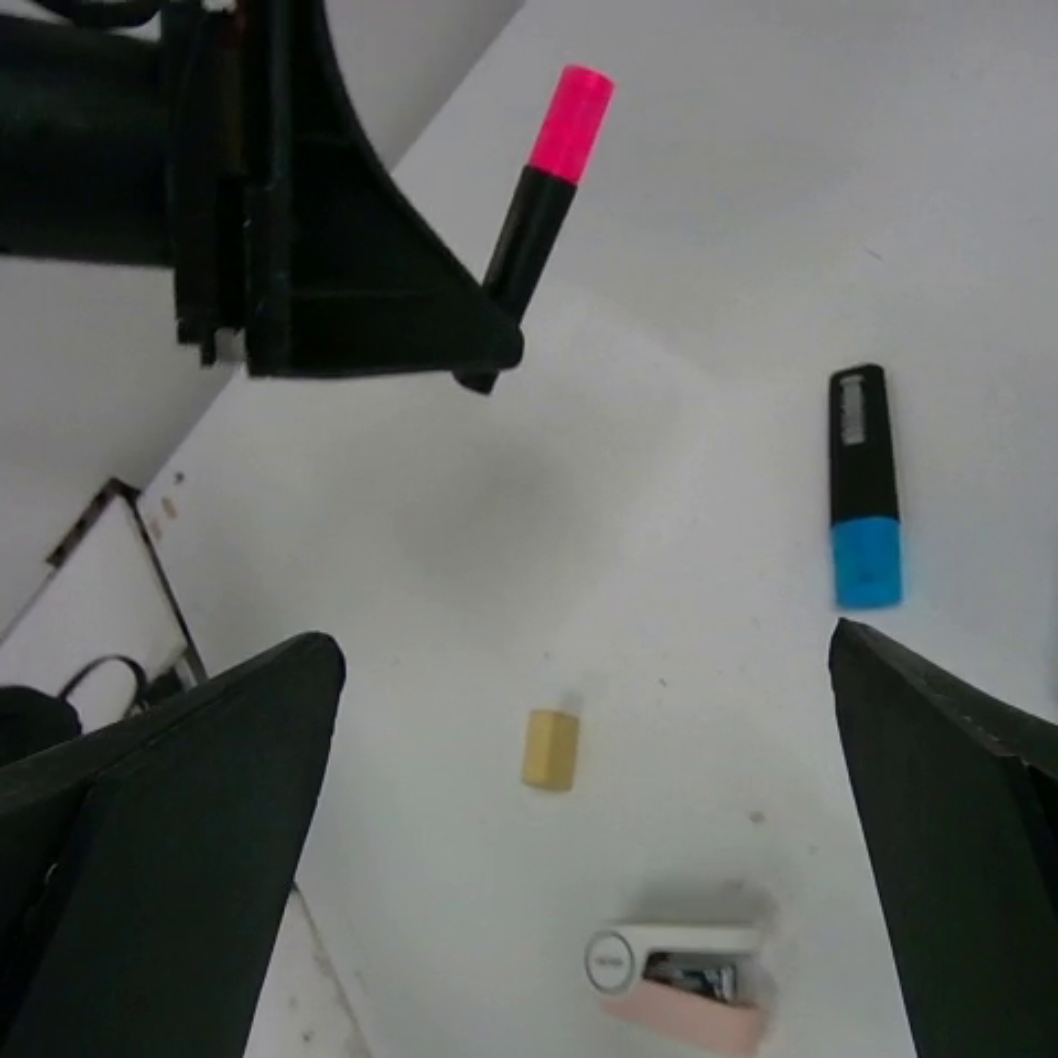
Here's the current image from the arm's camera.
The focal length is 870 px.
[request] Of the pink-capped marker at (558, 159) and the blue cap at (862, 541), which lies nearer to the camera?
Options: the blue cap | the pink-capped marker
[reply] the pink-capped marker
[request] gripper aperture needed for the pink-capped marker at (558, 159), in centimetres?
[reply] 1.7 centimetres.
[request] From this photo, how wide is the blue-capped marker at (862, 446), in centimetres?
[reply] 2.4 centimetres.
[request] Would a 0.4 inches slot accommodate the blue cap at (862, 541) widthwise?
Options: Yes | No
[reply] No
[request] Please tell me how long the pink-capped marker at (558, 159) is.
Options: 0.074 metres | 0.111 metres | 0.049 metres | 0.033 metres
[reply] 0.074 metres
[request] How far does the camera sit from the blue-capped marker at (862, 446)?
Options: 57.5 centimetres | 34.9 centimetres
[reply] 34.9 centimetres
